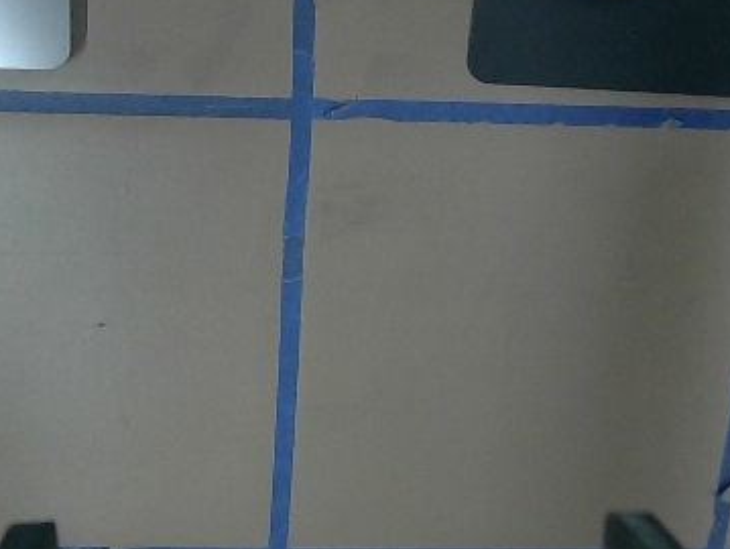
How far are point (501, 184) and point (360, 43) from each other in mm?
97

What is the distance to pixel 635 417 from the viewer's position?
517mm

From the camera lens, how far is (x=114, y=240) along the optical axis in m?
0.444

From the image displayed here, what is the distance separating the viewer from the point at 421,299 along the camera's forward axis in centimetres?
47.8

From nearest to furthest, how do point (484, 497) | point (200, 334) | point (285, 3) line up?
point (285, 3)
point (200, 334)
point (484, 497)

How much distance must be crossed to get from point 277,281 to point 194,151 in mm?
77

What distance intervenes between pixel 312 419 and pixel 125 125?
0.582 ft

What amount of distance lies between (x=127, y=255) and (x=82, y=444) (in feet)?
0.341

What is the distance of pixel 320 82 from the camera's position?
435 mm

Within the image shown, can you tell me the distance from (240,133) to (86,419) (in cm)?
16.6

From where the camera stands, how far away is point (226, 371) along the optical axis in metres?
0.475

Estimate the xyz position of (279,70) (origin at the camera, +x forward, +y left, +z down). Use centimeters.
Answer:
(43.0, 3.9, -9.4)

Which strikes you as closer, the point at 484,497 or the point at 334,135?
the point at 334,135

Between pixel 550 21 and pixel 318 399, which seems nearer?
pixel 550 21

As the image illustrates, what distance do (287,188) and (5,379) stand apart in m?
0.170

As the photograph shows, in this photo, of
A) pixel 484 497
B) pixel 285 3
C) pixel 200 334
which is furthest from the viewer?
pixel 484 497

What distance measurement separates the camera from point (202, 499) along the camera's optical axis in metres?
0.496

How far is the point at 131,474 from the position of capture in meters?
0.485

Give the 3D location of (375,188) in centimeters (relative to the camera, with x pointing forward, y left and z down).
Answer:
(45.6, -0.5, -4.1)

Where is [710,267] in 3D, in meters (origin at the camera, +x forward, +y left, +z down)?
(0.496, -0.171, -0.004)

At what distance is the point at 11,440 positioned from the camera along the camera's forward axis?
46.9 centimetres

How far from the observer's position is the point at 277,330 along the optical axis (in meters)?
0.472

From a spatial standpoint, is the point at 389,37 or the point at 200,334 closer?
the point at 389,37
